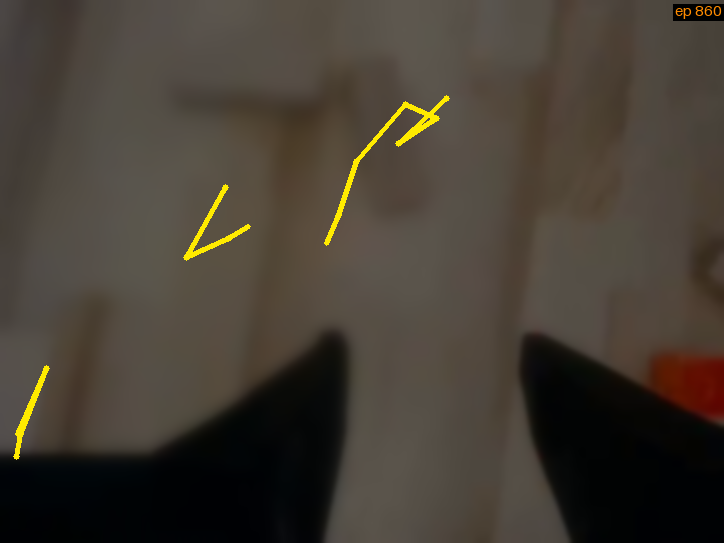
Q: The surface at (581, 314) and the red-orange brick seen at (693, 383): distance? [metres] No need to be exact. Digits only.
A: 0.06
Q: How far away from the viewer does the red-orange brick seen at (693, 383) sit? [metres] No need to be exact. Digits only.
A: 0.23
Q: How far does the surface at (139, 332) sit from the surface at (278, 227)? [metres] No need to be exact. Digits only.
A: 0.09
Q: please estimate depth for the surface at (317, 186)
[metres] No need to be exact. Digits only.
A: 0.26
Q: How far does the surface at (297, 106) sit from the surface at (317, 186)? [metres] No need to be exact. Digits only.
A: 0.04
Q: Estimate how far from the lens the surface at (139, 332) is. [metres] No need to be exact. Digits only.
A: 0.25
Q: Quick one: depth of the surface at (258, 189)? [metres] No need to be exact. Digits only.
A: 0.26
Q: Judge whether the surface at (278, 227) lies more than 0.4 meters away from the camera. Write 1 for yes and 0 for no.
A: 0
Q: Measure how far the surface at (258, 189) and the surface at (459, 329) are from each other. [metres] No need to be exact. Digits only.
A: 0.13
